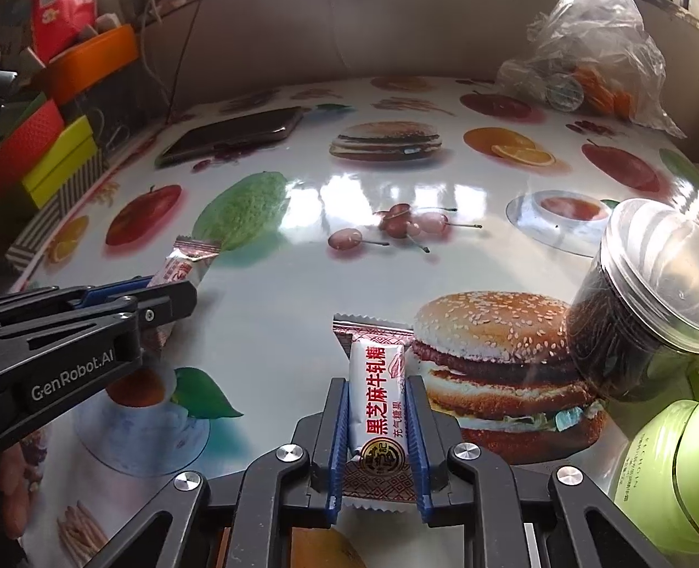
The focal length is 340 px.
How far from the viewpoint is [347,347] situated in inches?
5.16

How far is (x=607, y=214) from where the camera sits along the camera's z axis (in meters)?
0.178

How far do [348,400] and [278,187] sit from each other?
182 millimetres

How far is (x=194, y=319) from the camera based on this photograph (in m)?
0.170

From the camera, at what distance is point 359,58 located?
428 millimetres

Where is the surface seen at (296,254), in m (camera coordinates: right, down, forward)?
(-0.030, -0.017, 0.190)

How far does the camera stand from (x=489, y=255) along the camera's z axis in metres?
0.169

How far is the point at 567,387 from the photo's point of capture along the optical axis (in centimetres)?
11.5

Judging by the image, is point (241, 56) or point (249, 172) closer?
point (249, 172)

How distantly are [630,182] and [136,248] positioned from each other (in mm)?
405

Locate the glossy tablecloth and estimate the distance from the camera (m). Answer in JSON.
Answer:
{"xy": [276, 321], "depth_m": 0.161}

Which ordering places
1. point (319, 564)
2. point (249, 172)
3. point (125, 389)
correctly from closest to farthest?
point (319, 564) < point (125, 389) < point (249, 172)

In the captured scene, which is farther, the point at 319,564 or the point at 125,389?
the point at 125,389

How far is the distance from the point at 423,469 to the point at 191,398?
0.116 m

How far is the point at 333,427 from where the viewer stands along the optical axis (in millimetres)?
86

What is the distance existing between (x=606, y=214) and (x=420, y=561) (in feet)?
0.752

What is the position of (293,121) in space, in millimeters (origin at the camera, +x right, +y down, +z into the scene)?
(-59, -165, 312)

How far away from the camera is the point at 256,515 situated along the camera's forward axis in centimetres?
5.3
